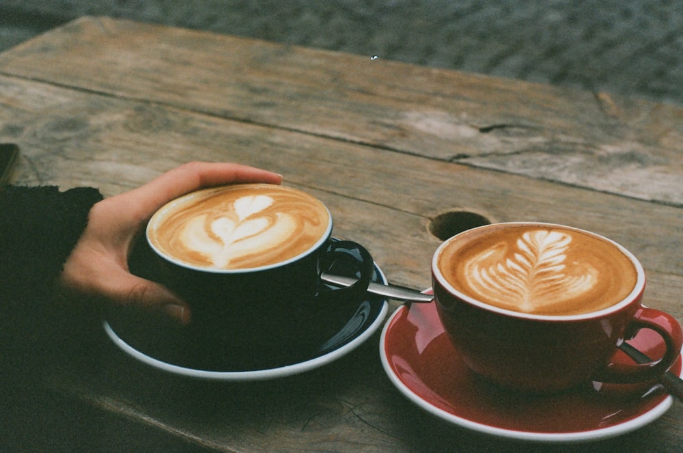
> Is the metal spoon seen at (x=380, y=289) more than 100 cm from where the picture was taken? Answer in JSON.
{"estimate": false}
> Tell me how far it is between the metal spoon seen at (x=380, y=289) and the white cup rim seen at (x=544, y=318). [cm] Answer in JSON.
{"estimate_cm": 11.1}
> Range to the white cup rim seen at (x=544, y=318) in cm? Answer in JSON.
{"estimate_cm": 44.0}
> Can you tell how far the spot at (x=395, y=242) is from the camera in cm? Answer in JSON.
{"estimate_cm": 62.3}
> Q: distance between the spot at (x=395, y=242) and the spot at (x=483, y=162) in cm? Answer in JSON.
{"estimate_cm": 14.3}
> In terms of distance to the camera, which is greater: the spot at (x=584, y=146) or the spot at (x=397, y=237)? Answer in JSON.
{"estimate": "spot at (x=584, y=146)"}
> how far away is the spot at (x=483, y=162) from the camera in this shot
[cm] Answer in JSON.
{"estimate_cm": 73.2}
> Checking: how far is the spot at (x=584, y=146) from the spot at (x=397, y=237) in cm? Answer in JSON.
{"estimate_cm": 20.8}
